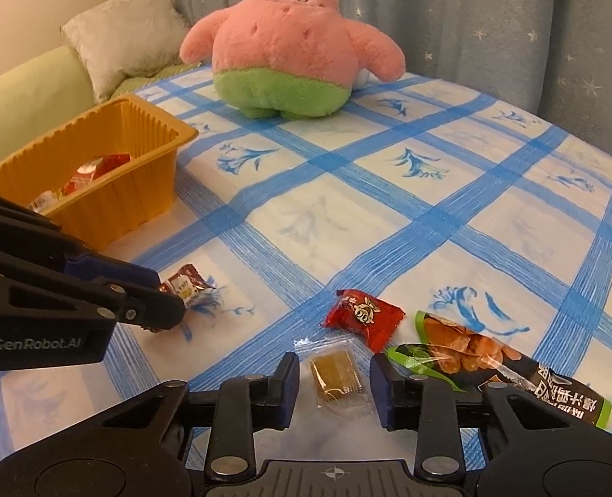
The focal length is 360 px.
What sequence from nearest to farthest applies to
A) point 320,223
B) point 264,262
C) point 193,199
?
point 264,262 < point 320,223 < point 193,199

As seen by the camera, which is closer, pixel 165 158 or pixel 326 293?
pixel 326 293

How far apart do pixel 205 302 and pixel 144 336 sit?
4.3cm

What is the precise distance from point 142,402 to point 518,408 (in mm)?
93

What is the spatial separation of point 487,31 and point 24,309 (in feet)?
1.845

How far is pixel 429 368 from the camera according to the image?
0.149m

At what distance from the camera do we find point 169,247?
0.810ft

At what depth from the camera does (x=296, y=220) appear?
253mm

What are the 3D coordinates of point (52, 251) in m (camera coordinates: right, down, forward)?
(-0.122, -0.001, 0.143)

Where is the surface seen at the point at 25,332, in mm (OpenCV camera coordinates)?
(-80, 22, 78)

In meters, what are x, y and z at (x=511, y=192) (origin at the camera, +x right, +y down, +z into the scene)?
(0.172, -0.051, 0.267)

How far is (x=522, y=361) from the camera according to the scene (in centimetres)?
13.2

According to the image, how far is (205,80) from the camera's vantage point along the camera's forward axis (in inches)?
21.76

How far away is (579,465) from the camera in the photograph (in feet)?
0.139

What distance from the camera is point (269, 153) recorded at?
0.327 meters

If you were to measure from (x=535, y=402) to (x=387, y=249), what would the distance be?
0.523 feet

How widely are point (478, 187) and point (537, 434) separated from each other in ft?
0.831

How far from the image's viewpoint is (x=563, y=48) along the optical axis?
14.58 inches

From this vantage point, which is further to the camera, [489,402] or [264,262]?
[264,262]

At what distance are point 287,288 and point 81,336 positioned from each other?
5.04 inches

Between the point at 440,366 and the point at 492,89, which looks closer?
the point at 440,366

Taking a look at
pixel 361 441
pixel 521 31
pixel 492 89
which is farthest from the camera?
pixel 492 89

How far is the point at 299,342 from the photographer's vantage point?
183mm
